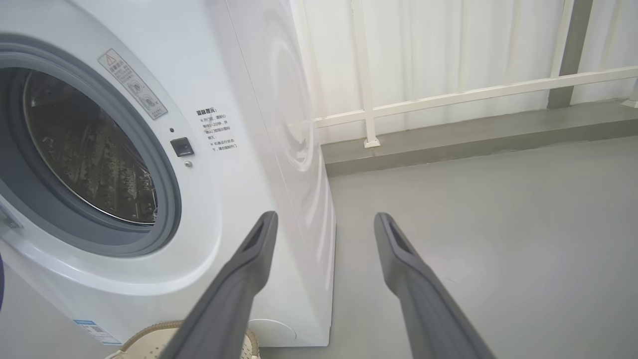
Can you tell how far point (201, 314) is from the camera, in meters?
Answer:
0.062 m
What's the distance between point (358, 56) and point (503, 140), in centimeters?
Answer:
68.9 cm
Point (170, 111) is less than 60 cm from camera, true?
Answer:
yes
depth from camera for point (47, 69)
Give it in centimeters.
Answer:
25.7 cm
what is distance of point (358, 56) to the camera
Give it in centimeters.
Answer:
101.5 cm
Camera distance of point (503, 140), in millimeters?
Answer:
977 mm
